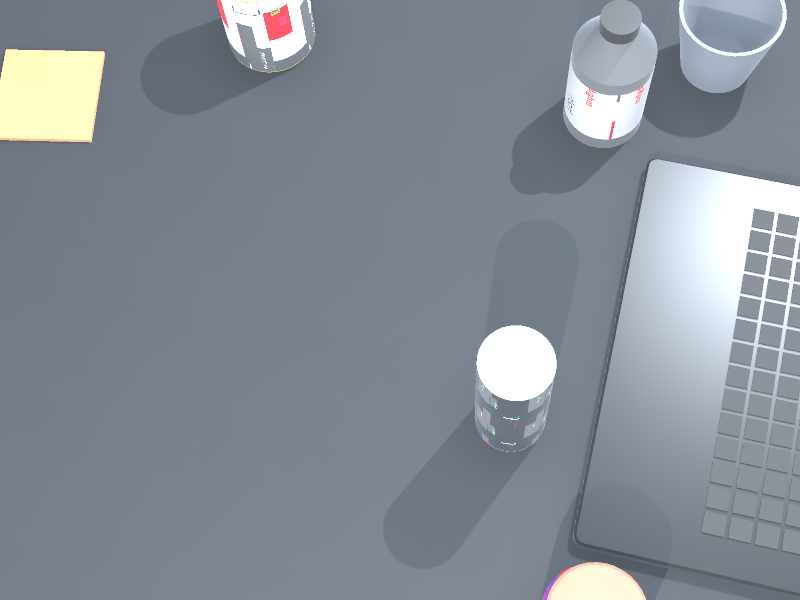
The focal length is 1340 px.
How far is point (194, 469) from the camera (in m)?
1.004
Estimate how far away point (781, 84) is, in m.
1.104
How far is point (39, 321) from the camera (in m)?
1.054
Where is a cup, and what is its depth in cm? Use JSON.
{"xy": [726, 35], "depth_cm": 111.9}
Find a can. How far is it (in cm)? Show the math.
Position in the image: (513, 387)
Edges: (476, 383), (550, 393)
Size in pixels = √((550 − 476)² + (393 − 383)²) = 75 px
Real size ≈ 5.0 cm
Depth = focal length × real size / size in pixels = 1340 × 5.0 / 75 = 89.3 cm
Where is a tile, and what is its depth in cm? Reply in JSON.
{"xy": [49, 95], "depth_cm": 112.6}
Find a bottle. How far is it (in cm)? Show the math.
Position in the image: (609, 76)
Edges: (570, 63), (649, 83)
Size in pixels = √((649 − 570)² + (83 − 63)²) = 81 px
Real size ≈ 6.1 cm
Depth = focal length × real size / size in pixels = 1340 × 6.1 / 81 = 100.9 cm
